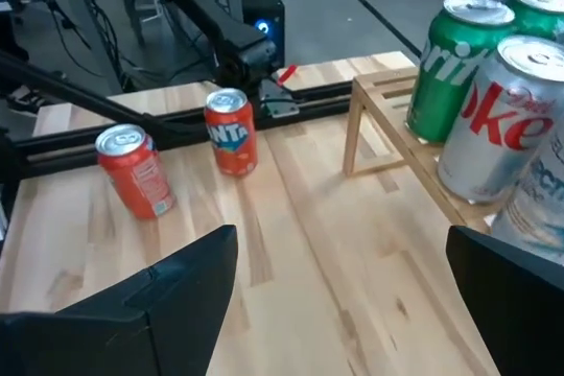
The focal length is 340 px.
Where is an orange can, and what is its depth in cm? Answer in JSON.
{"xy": [230, 115], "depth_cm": 44.1}
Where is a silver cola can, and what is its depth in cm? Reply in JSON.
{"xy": [526, 84], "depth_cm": 21.0}
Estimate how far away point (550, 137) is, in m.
0.20
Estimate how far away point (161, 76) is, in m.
1.70
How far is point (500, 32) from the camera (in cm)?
25.6
